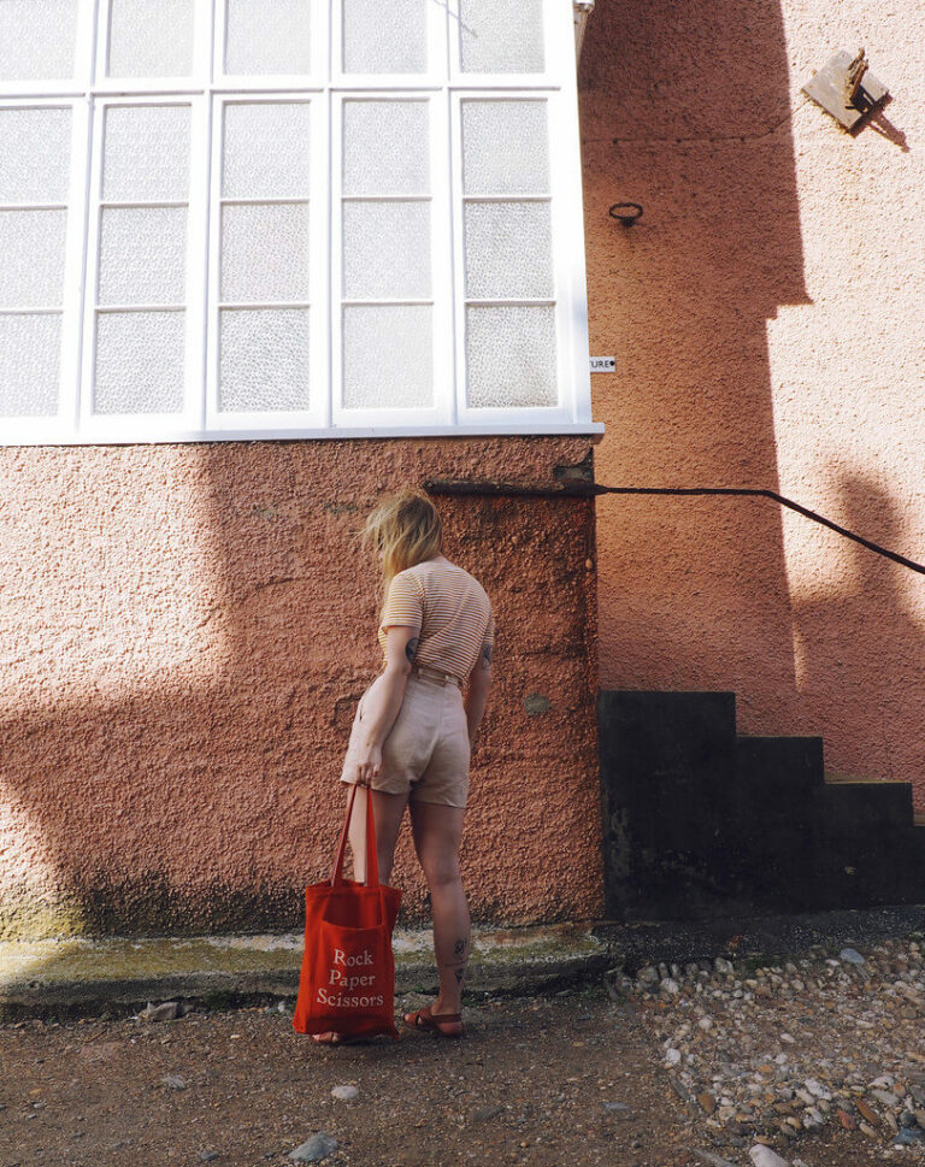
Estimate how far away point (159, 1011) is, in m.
3.18
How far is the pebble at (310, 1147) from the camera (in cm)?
226.2
